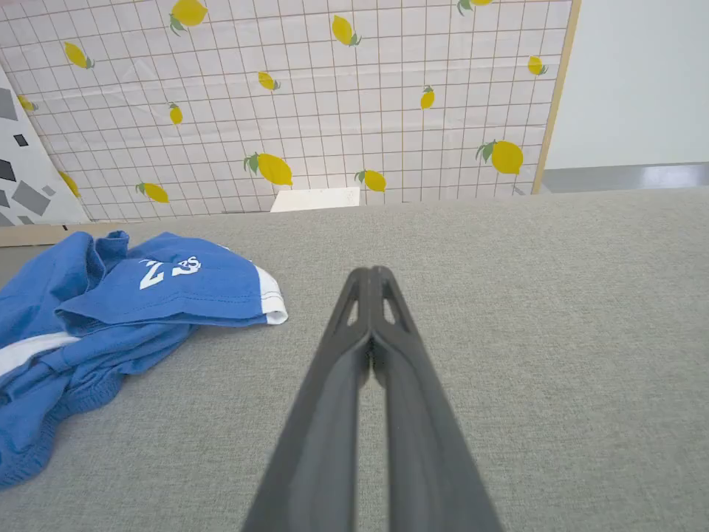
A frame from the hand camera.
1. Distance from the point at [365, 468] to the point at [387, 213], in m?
About 0.280 m apart.
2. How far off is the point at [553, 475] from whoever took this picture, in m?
0.187 m.
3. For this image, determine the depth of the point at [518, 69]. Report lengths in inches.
It's 29.6 in away.
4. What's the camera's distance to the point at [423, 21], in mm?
Maybe 702 mm.
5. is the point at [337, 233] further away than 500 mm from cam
no
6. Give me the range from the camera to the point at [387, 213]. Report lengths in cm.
The camera is 41.7 cm from the point at [387, 213].
